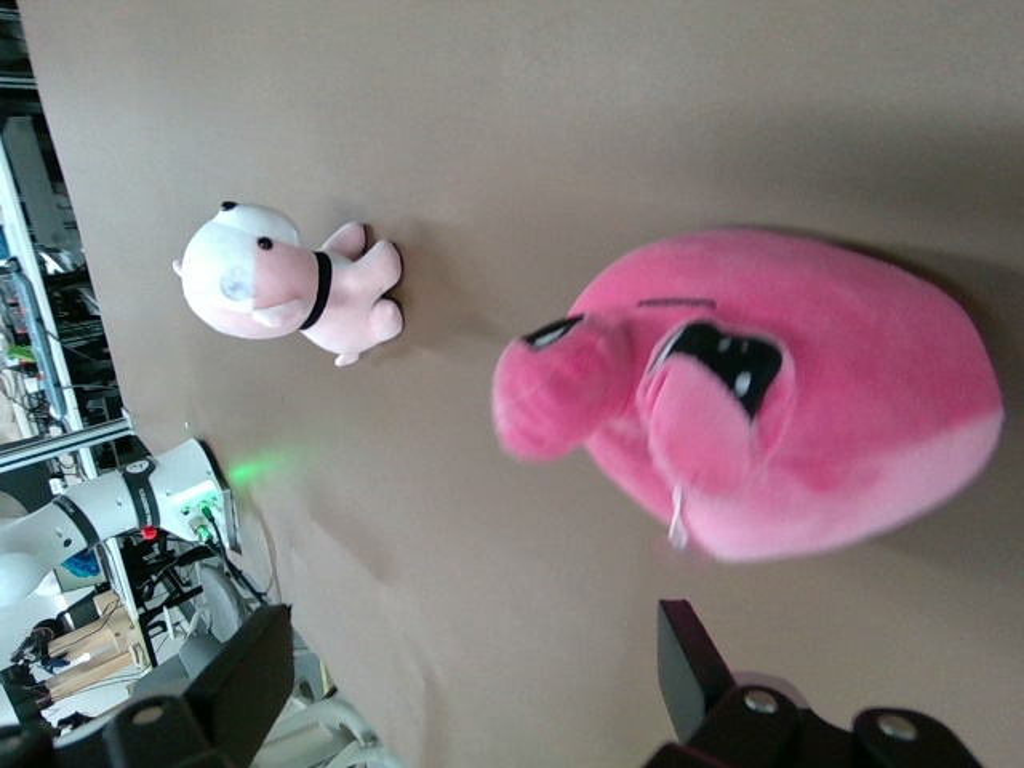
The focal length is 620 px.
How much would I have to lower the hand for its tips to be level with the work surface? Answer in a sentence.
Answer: The fingertips are 9.8 inches off the work surface.
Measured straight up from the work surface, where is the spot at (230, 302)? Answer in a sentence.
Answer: Relative to the work surface, the height of the spot at (230, 302) is 6.2 inches.
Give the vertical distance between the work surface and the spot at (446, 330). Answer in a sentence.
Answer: The spot at (446, 330) is 0.0 inches above the work surface.
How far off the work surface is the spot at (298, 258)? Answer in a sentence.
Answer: Relative to the work surface, the height of the spot at (298, 258) is 3.8 inches.
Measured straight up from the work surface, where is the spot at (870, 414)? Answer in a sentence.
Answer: Relative to the work surface, the height of the spot at (870, 414) is 4.2 inches.
